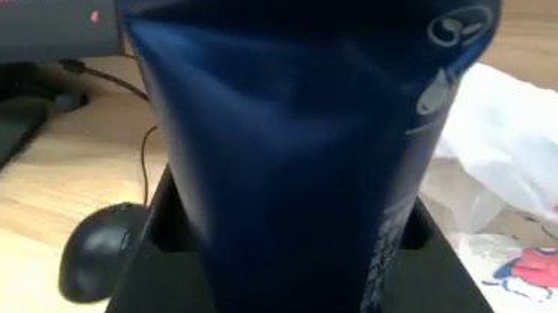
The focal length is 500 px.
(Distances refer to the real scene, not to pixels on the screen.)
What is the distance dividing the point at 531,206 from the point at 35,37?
1.390 ft

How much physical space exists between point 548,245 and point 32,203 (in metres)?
0.391

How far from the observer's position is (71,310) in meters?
0.306

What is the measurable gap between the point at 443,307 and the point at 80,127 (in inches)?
20.50

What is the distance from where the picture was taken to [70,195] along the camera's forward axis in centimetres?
41.8

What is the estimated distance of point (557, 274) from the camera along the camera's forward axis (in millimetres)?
321

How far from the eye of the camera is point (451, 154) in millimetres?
346

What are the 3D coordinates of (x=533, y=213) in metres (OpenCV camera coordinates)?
(0.168, 0.038, 0.345)

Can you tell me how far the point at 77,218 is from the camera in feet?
1.279

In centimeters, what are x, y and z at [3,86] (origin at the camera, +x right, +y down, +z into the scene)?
(-34.8, -8.7, 59.1)

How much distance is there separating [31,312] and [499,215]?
316 millimetres

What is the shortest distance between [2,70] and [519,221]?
22.92 inches

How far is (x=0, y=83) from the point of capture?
589 mm

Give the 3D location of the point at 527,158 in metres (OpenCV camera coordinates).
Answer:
(0.163, 0.000, 0.339)

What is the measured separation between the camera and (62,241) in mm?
366

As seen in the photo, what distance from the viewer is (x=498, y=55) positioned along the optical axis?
48.1 cm

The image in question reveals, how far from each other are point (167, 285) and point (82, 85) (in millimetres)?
586

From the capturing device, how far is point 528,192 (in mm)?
343
